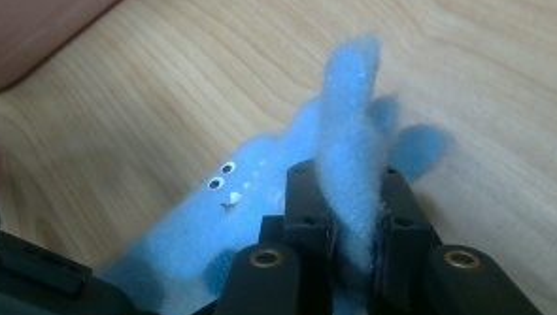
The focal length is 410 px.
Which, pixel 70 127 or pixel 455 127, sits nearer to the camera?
pixel 455 127

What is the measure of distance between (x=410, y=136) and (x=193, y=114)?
0.10 meters

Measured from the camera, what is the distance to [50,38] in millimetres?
236

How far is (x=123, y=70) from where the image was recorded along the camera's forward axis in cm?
21.9

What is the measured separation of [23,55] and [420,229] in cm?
24.1

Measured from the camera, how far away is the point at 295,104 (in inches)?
6.83

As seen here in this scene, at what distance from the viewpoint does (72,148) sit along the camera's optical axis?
0.673 ft

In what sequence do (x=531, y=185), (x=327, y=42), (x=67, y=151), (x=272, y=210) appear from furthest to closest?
1. (x=67, y=151)
2. (x=327, y=42)
3. (x=531, y=185)
4. (x=272, y=210)

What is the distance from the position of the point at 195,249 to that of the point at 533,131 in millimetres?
118

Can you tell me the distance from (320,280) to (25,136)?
0.20 metres

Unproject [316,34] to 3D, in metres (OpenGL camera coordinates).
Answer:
(0.017, 0.055, -0.188)

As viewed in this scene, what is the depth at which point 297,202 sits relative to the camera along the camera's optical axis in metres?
0.08

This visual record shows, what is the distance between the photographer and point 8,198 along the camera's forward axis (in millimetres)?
203

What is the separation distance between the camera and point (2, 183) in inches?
8.26

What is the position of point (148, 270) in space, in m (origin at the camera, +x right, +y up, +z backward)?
(-0.033, -0.029, -0.106)

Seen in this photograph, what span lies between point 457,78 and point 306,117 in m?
0.07

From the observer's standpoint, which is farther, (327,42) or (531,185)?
(327,42)

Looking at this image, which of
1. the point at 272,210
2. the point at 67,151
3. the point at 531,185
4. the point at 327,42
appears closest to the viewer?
the point at 272,210

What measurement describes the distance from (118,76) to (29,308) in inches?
6.44

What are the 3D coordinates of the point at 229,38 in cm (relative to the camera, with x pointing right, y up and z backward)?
(-2.4, 5.8, -20.5)

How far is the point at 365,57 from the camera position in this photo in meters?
0.09

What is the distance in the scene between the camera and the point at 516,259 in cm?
12.0

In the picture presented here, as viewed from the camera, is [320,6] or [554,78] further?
[320,6]
